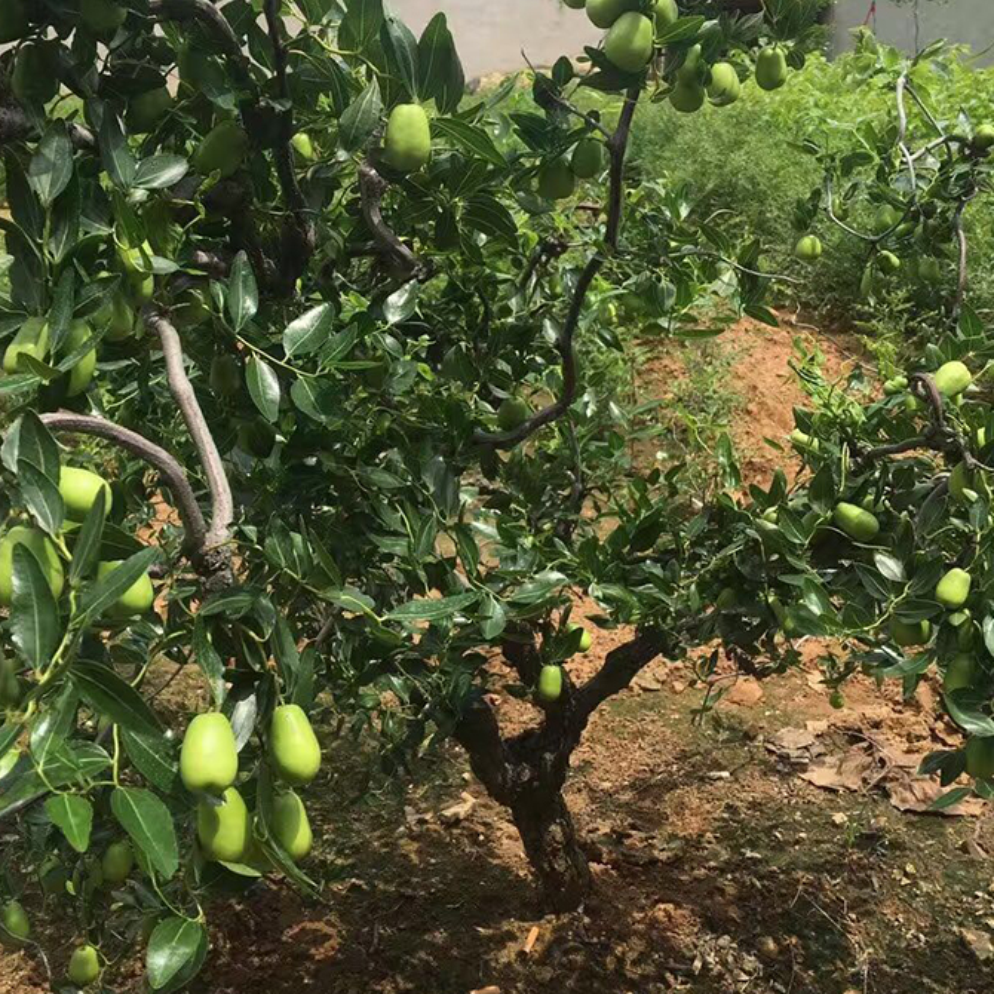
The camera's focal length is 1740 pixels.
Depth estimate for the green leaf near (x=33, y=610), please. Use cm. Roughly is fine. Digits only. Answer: 81
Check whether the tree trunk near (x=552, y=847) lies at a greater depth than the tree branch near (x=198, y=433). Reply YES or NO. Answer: YES.
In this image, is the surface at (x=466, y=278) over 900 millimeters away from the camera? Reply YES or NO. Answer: YES.
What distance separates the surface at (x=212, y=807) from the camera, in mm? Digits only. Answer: 885
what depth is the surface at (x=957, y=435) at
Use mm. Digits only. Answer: 1229
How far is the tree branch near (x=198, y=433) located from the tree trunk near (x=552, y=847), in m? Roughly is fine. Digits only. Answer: 1.00
